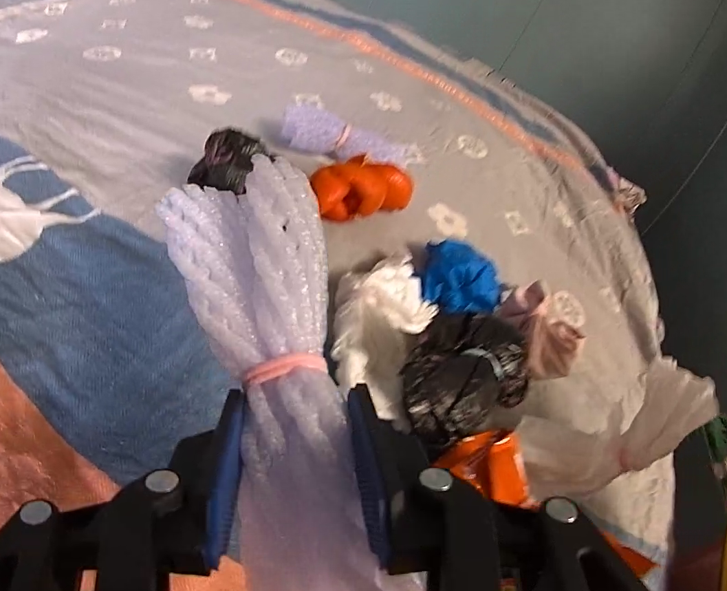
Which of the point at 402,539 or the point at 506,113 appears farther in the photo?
the point at 506,113

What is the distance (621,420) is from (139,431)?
38.7 cm

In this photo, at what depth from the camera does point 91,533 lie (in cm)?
5.9

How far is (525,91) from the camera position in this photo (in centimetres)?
147.9

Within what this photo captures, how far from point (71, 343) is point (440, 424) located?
19.1cm

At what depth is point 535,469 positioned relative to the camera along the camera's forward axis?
8.88 inches

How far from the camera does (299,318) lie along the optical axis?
0.122m

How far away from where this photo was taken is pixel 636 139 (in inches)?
53.61

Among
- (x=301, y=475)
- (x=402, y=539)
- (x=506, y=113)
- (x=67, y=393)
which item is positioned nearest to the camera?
(x=402, y=539)

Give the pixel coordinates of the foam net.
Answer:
(275, 325)

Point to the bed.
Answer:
(20, 119)

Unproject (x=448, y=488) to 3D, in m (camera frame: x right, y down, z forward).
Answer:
(0.018, 0.037, 0.076)

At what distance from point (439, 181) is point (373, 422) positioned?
40.4cm

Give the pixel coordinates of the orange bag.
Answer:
(360, 188)

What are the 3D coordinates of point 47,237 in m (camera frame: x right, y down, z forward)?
(-0.184, -0.036, 0.196)

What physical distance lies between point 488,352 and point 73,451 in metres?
0.231

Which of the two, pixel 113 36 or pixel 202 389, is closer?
pixel 202 389

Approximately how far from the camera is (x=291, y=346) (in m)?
0.118

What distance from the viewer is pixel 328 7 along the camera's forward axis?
2.568 feet

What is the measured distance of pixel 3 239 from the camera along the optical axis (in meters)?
0.172
